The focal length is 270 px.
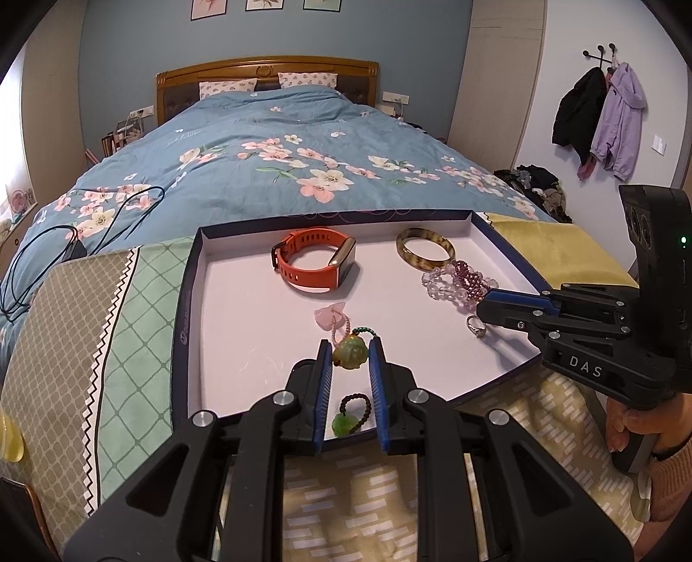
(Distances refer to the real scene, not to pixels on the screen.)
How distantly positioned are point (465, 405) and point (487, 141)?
2.362 meters

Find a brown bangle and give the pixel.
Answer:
(426, 253)

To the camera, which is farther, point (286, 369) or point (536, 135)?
point (536, 135)

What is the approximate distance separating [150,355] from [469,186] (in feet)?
2.695

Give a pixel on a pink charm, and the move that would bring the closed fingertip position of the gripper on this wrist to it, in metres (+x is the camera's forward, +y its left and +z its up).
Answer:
[331,314], offset (0.050, 0.012, 0.011)

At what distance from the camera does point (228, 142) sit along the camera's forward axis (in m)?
0.631

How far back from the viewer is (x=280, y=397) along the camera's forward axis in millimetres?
78

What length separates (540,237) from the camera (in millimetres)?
336

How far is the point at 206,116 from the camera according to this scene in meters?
1.143

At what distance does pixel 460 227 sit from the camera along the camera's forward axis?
295mm

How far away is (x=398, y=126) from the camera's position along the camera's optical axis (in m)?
1.249

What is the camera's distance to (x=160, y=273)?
0.197m

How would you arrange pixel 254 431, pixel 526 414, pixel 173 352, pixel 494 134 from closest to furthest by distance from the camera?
1. pixel 254 431
2. pixel 173 352
3. pixel 526 414
4. pixel 494 134

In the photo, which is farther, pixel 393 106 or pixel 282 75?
pixel 393 106

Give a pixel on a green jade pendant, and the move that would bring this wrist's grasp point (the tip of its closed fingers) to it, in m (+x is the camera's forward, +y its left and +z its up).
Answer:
(350,356), offset (-0.009, -0.001, -0.002)

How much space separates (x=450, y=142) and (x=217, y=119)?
216.6 cm

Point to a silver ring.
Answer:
(476,327)

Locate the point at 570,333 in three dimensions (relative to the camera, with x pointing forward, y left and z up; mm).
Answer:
(106, -122, -30)

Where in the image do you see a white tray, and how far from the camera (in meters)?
[225,329], 0.169 meters

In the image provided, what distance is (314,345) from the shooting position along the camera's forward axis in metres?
0.170

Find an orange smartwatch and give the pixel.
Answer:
[316, 262]

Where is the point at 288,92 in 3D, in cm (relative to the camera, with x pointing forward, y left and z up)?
(142.8, 40.3, 124.3)

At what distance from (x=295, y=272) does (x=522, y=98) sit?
2.206m
